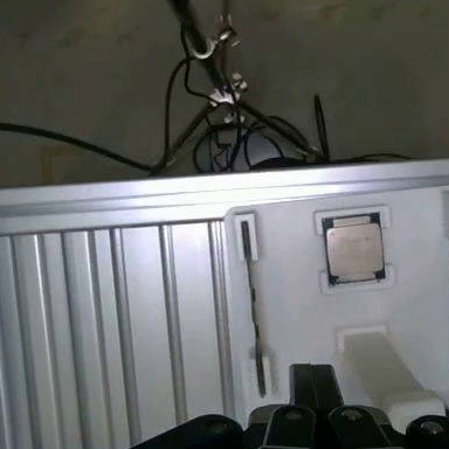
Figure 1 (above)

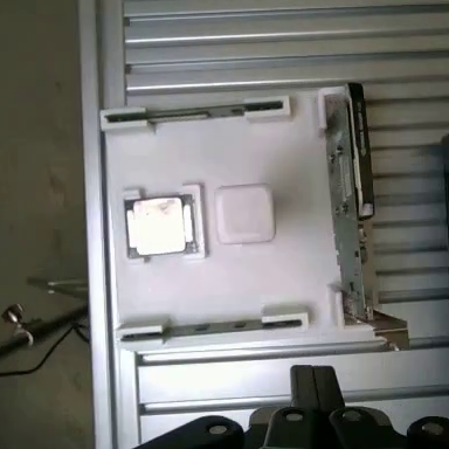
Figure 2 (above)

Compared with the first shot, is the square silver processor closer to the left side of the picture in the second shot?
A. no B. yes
B. yes
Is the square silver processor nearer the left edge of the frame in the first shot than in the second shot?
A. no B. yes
A. no
